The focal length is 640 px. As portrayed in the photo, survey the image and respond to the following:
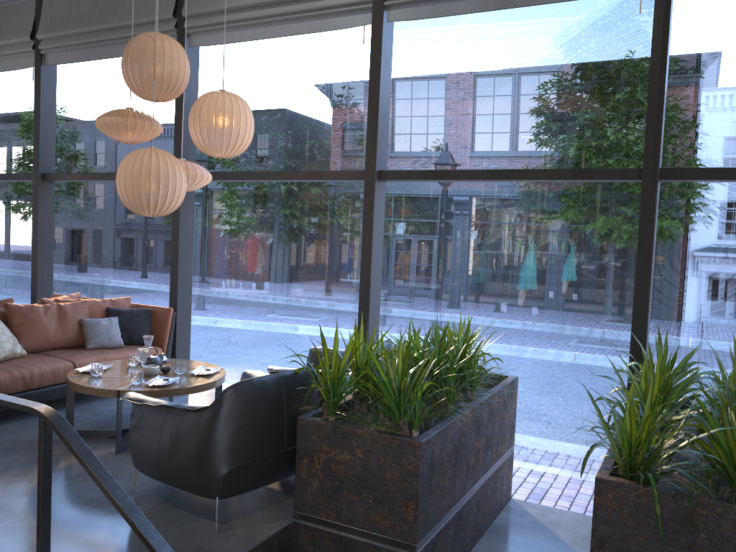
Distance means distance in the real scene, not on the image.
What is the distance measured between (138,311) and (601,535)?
183 inches

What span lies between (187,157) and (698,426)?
16.4 feet

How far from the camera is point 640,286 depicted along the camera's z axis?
13.9ft

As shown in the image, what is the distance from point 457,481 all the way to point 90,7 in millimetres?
5939

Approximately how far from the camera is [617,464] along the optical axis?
116 inches

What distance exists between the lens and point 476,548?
152 inches

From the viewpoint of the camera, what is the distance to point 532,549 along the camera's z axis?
3.88 metres

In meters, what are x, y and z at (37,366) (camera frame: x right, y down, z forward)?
(-2.52, 0.69, 4.86)

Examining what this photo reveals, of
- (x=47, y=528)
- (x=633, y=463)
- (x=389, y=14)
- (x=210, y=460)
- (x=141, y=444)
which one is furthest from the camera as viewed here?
(x=389, y=14)

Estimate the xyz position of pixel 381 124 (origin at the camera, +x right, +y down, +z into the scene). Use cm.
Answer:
(11, -122, 512)

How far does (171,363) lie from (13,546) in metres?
2.20

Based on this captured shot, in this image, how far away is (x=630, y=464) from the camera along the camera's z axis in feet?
8.78

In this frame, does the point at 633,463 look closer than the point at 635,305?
Yes

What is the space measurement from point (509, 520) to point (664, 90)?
3.00m

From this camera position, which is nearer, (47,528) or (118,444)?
(47,528)

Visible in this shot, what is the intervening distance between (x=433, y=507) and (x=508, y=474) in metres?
1.52

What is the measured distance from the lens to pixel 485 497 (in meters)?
4.05

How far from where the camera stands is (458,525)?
11.8 feet

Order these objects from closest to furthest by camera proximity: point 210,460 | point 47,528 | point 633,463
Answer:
point 47,528 → point 633,463 → point 210,460

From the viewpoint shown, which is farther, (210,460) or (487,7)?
(487,7)

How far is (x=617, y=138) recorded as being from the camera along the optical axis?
14.6ft

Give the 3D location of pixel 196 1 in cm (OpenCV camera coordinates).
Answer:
(-157, -252, 585)

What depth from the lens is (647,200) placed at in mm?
4191
